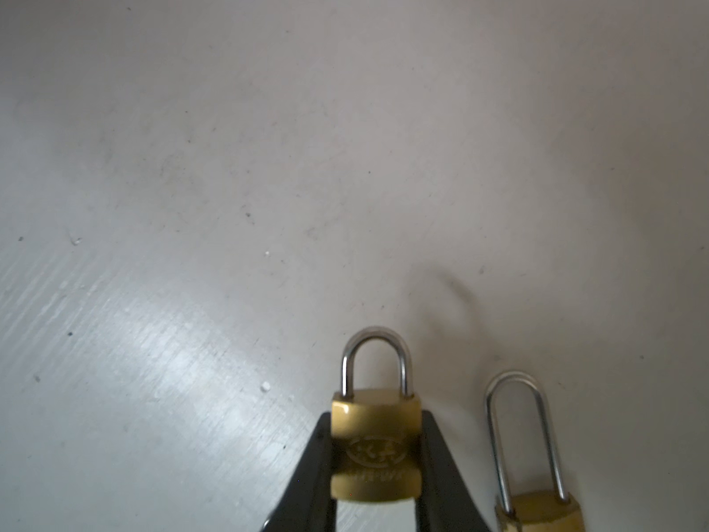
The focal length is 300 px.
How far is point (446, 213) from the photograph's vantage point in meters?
0.118

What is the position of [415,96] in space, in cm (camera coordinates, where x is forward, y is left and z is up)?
(12.0, -2.6, 6.5)

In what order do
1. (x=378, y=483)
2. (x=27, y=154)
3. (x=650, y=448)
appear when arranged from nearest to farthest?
(x=378, y=483) < (x=650, y=448) < (x=27, y=154)

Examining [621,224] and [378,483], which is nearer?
[378,483]

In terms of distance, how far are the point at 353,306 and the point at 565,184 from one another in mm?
98

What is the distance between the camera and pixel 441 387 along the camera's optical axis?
118mm

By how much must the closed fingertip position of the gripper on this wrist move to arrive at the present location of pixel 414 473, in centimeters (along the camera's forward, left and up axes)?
(-2.7, -0.7, 0.4)

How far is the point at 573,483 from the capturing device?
0.114m

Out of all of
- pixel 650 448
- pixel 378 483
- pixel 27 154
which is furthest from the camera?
pixel 27 154

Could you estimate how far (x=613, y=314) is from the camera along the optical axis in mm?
113

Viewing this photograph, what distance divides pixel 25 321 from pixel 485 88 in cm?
20.6

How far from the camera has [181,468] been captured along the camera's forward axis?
12.6 cm

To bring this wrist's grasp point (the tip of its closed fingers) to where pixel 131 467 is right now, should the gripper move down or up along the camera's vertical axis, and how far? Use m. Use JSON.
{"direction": "down", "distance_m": 0.026}

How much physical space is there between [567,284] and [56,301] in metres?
0.206

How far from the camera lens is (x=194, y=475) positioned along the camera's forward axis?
0.412 feet

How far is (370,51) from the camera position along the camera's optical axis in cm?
12.1

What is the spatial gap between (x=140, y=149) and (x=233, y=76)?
47 mm

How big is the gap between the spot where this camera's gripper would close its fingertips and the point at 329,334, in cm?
3.8

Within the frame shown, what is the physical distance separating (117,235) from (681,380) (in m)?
0.234

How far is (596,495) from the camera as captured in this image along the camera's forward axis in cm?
11.3

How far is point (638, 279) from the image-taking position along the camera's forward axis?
112 millimetres

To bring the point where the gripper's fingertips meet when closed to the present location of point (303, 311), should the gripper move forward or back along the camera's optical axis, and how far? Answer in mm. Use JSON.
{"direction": "forward", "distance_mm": 27}

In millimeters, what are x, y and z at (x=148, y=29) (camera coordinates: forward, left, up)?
(128, 85, 91)

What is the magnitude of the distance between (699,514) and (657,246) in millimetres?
101

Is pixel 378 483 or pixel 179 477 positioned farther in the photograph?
pixel 179 477

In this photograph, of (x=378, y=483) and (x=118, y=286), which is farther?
(x=118, y=286)

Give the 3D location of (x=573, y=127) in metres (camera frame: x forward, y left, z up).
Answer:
(0.115, -0.091, 0.053)
